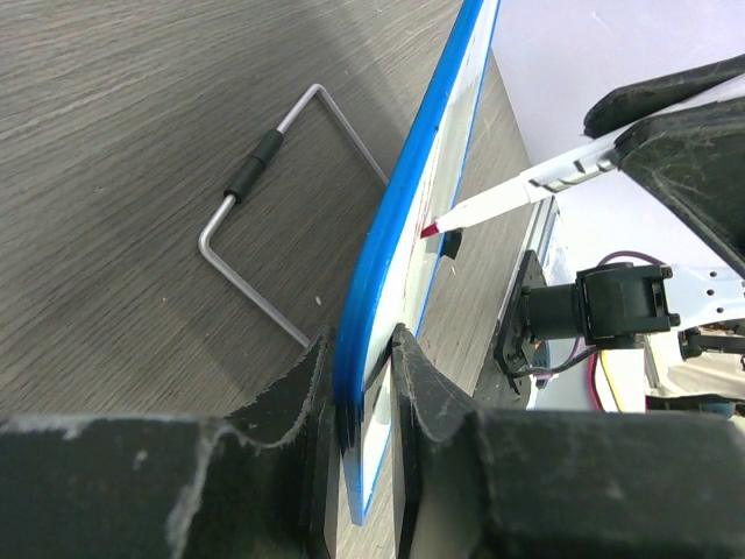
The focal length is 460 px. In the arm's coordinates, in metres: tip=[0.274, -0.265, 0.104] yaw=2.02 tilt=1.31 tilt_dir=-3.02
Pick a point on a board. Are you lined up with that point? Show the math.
Board: at (357, 384)
Spot straight below the gripper: (203, 359)
Error right in the picture ≈ -0.034 m, after correcting for the viewing angle (in raw pixels, the point is right of the landing spot)
Error up in the picture ≈ -0.017 m
Picture right, in the arm's axes = (cos(yaw), sin(yaw)) = (cos(2.02), sin(2.02)) = (-0.434, 0.901)
Picture up, in the arm's axes = (-sin(yaw), cos(yaw)) = (-0.901, -0.434)
Move = error right × picture right + error up × picture up = -0.034 × (-0.434, 0.901) + (-0.017) × (-0.901, -0.434) = (0.030, -0.023) m
Goal = tip + move = (0.274, -0.265) + (0.030, -0.023) = (0.304, -0.288) m
Distance to move = √(0.030² + (-0.023)²) = 0.038 m
Lined up (within 0.02 m)? 0.038 ≥ 0.02, so no
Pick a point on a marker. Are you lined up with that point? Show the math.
Marker: at (577, 165)
Spot straight below the gripper: (203, 359)
Error right in the picture ≈ 0.014 m
Error up in the picture ≈ 0.044 m
Picture right, in the arm's axes = (cos(yaw), sin(yaw)) = (cos(2.02), sin(2.02)) = (-0.434, 0.901)
Picture up, in the arm's axes = (-sin(yaw), cos(yaw)) = (-0.901, -0.434)
Move = error right × picture right + error up × picture up = 0.014 × (-0.434, 0.901) + 0.044 × (-0.901, -0.434) = (-0.046, -0.006) m
Goal = tip + move = (0.274, -0.265) + (-0.046, -0.006) = (0.228, -0.271) m
Distance to move = √((-0.046)² + (-0.006)²) = 0.046 m
Lined up (within 0.02 m)? 0.046 ≥ 0.02, so no
